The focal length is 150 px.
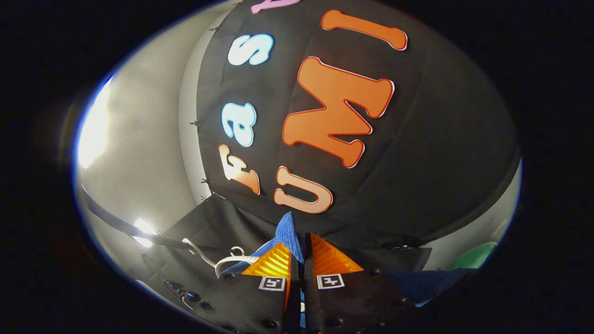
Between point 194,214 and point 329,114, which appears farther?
point 194,214

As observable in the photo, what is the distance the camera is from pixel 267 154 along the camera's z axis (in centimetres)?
65.2

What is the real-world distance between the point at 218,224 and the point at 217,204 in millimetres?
182

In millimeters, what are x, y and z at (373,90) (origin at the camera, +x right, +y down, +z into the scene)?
(223, -271, 342)

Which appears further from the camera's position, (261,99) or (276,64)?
(261,99)

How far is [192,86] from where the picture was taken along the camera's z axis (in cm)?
66.0

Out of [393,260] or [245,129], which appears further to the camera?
[393,260]

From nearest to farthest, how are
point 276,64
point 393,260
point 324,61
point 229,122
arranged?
1. point 324,61
2. point 276,64
3. point 229,122
4. point 393,260

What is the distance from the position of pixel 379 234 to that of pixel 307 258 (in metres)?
0.908

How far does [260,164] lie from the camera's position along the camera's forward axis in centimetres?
71.1

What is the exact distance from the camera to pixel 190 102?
74.5 centimetres

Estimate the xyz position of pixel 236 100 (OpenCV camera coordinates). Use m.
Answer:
(-0.275, -0.356, 0.564)

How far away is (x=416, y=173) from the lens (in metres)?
0.448

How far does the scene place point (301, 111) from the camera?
478mm

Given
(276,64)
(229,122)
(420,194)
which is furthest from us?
(229,122)

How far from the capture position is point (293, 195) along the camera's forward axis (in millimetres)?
752

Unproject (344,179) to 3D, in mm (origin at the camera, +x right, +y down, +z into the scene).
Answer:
(187, 42, 587)

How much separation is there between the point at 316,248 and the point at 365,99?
0.456m

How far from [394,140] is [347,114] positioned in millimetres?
187

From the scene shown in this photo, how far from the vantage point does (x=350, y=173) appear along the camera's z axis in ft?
1.831

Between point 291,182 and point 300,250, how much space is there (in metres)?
0.603

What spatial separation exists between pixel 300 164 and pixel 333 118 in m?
0.258

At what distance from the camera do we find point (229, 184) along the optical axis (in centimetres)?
93.4
